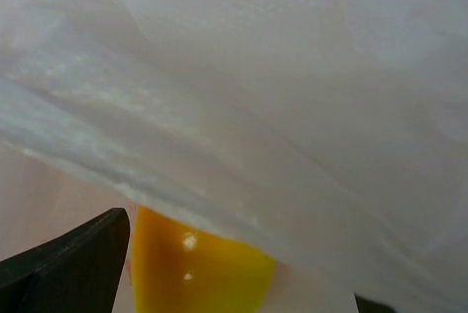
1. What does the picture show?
A blurry close-up of a crumpled, translucent whitish sheet partly covering a shiny yellow-orange object, with dark gripper tips at the lower edge.
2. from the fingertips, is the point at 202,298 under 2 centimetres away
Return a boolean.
False
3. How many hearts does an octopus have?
An octopus has three hearts.
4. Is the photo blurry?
Yes, quite blurry.
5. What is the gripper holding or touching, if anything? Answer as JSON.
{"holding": null, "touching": "unclear", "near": ["shiny yellow-orange object", "whitish translucent sheet"]}
